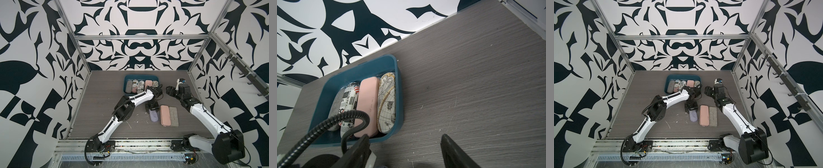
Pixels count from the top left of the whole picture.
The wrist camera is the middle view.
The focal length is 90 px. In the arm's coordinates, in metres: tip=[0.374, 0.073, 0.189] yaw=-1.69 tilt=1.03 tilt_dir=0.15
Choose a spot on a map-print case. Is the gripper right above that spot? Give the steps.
Map-print case: pixel (386, 102)
Spot straight below the gripper: (435, 140)
Error right in the image ~ -0.101 m
Error up in the image ~ 0.082 m
Image right, in the arm's axes = (cos(yaw), sin(yaw)) = (cos(-1.69), sin(-1.69)) = (-0.119, -0.993)
Image up, in the arm's axes = (-sin(yaw), cos(yaw)) = (0.993, -0.119)
Move = error right * image right + error up * image up = -0.101 * (-0.119, -0.993) + 0.082 * (0.993, -0.119) = (0.093, 0.091) m
Target = tip + move = (0.374, 0.073) + (0.093, 0.091) = (0.467, 0.164) m
Distance to move = sqrt(0.093**2 + 0.091**2) = 0.130 m
Lined up (within 0.02 m)? 0.130 >= 0.02, so no
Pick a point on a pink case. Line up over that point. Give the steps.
Pink case: pixel (366, 105)
Spot straight below the gripper: (435, 140)
Error right in the image ~ -0.169 m
Error up in the image ~ 0.081 m
Image right, in the arm's axes = (cos(yaw), sin(yaw)) = (cos(-1.69), sin(-1.69)) = (-0.119, -0.993)
Image up, in the arm's axes = (-sin(yaw), cos(yaw)) = (0.993, -0.119)
Move = error right * image right + error up * image up = -0.169 * (-0.119, -0.993) + 0.081 * (0.993, -0.119) = (0.101, 0.158) m
Target = tip + move = (0.374, 0.073) + (0.101, 0.158) = (0.475, 0.231) m
Distance to move = sqrt(0.101**2 + 0.158**2) = 0.188 m
Already lined up (within 0.02 m)? 0.188 >= 0.02, so no
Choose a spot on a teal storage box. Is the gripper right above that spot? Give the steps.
Teal storage box: pixel (320, 99)
Spot straight below the gripper: (435, 140)
Error right in the image ~ -0.411 m
Error up in the image ~ 0.130 m
Image right, in the arm's axes = (cos(yaw), sin(yaw)) = (cos(-1.69), sin(-1.69)) = (-0.119, -0.993)
Image up, in the arm's axes = (-sin(yaw), cos(yaw)) = (0.993, -0.119)
Move = error right * image right + error up * image up = -0.411 * (-0.119, -0.993) + 0.130 * (0.993, -0.119) = (0.178, 0.393) m
Target = tip + move = (0.374, 0.073) + (0.178, 0.393) = (0.552, 0.466) m
Distance to move = sqrt(0.178**2 + 0.393**2) = 0.431 m
Lined up (within 0.02 m)? 0.431 >= 0.02, so no
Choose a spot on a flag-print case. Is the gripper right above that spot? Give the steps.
Flag-print case: pixel (349, 99)
Spot straight below the gripper: (435, 140)
Error right in the image ~ -0.237 m
Error up in the image ~ 0.106 m
Image right, in the arm's axes = (cos(yaw), sin(yaw)) = (cos(-1.69), sin(-1.69)) = (-0.119, -0.993)
Image up, in the arm's axes = (-sin(yaw), cos(yaw)) = (0.993, -0.119)
Move = error right * image right + error up * image up = -0.237 * (-0.119, -0.993) + 0.106 * (0.993, -0.119) = (0.133, 0.223) m
Target = tip + move = (0.374, 0.073) + (0.133, 0.223) = (0.507, 0.296) m
Distance to move = sqrt(0.133**2 + 0.223**2) = 0.260 m
Lined up (within 0.02 m)? 0.260 >= 0.02, so no
